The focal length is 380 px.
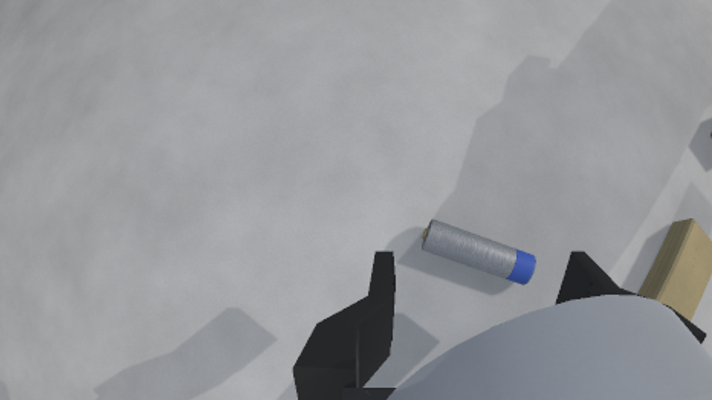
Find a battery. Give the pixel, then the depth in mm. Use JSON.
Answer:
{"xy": [478, 252], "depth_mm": 151}

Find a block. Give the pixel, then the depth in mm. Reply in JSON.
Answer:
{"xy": [682, 267], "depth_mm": 136}

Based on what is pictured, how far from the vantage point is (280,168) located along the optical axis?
17.7 cm

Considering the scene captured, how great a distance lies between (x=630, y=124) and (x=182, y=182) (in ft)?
0.81

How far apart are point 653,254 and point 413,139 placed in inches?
5.73

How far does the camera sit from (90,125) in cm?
19.1

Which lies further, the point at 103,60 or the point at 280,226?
the point at 103,60

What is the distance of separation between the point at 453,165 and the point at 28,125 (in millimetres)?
284

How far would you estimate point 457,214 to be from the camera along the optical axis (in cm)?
16.8

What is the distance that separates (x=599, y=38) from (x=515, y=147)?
102mm

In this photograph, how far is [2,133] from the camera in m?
0.20

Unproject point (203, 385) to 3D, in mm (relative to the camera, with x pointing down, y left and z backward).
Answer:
(90, 76, -159)

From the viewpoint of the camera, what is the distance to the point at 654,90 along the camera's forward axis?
6.91 inches

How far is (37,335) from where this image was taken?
16.8 cm

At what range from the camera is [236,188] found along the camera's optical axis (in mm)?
177

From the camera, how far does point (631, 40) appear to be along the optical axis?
7.19 inches

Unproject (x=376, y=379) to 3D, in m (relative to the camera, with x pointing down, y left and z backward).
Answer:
(0.080, -0.009, -0.156)

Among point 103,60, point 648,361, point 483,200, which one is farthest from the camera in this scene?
point 103,60
